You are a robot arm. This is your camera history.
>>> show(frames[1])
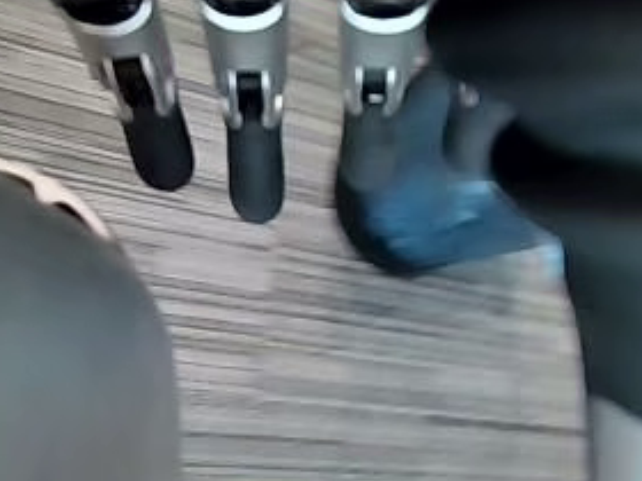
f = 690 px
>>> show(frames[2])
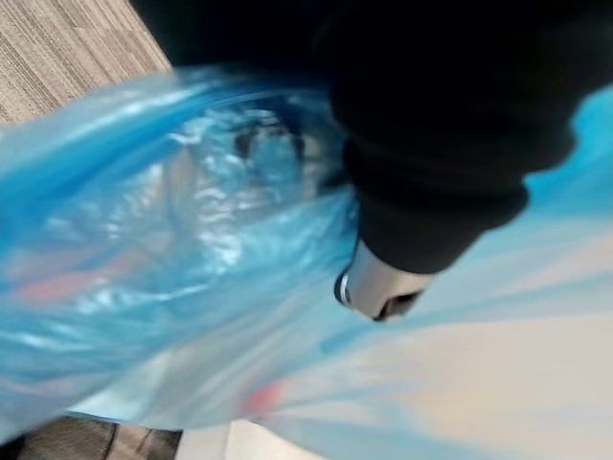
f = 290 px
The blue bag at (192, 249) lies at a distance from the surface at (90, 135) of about 1.5 in.
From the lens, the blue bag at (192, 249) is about 3.4 in away.
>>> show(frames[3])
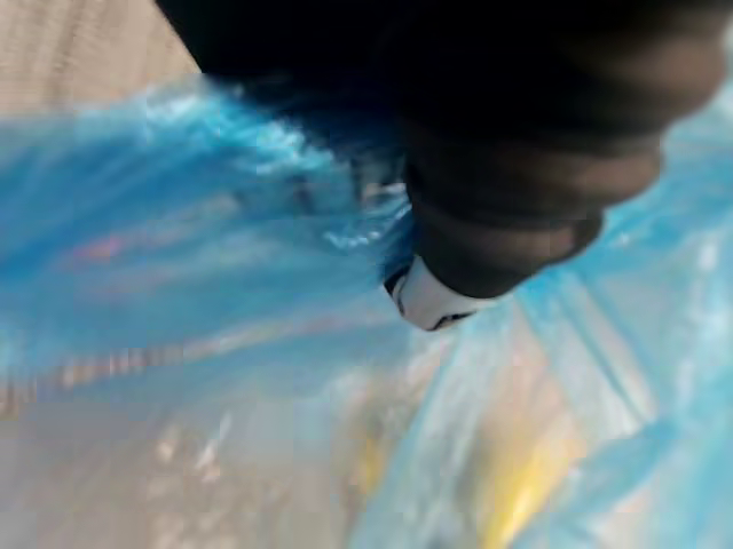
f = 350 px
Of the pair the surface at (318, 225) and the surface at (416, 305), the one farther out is the surface at (318, 225).
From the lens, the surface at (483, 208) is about 2.4 in away.
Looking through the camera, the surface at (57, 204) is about 4.1 in away.
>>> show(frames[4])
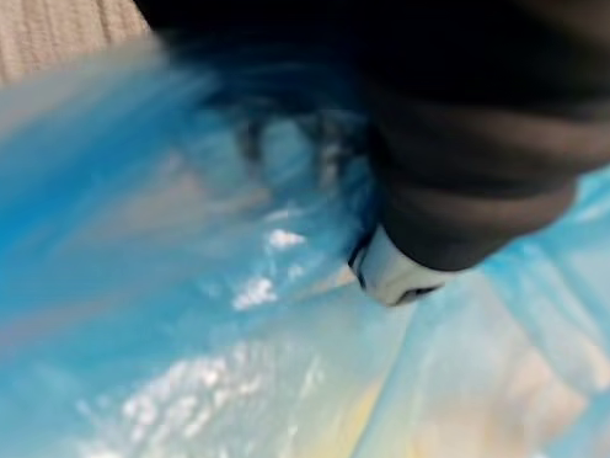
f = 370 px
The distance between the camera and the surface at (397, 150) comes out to 2.8 in.
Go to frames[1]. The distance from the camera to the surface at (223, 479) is 22.9 in.
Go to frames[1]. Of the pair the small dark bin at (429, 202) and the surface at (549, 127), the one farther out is the small dark bin at (429, 202).
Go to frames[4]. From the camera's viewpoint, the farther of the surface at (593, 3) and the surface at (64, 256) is the surface at (64, 256).
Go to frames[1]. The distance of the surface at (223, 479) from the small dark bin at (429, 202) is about 11.7 in.
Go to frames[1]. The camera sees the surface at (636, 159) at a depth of 3.2 in.
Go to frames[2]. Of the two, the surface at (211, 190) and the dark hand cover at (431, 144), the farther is the surface at (211, 190).
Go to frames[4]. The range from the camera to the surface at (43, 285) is 5.4 in.
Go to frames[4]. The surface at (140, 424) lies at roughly 5.4 in from the camera.
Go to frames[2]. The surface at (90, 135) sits 2.5 in from the camera.
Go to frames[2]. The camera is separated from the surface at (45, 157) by 2.5 in.
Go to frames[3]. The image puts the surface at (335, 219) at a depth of 4.6 in.
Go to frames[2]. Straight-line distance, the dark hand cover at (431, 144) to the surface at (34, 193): 3.4 in.
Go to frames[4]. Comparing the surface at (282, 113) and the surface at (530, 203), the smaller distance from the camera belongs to the surface at (530, 203).
